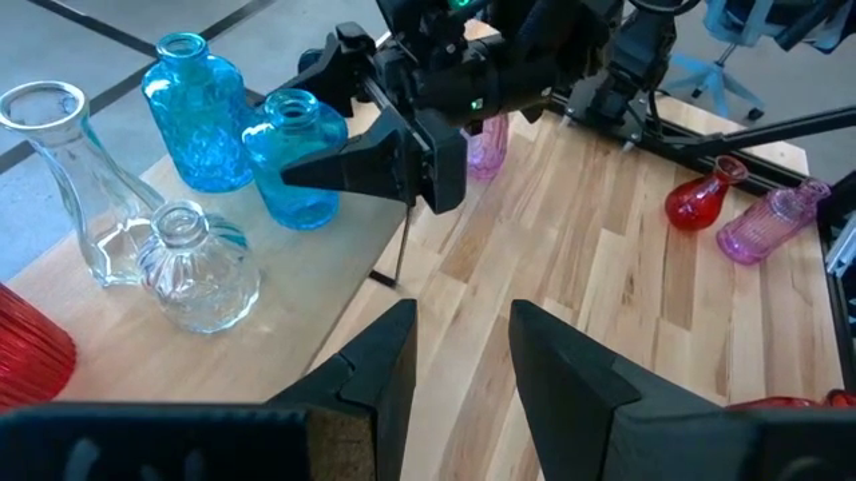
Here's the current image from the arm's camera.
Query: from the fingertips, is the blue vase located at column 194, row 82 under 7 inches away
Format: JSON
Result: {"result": false}
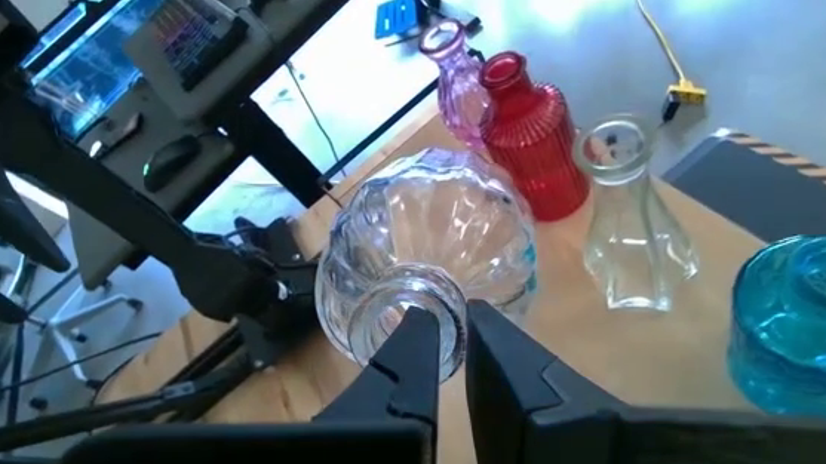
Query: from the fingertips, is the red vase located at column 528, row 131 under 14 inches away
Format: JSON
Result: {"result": true}
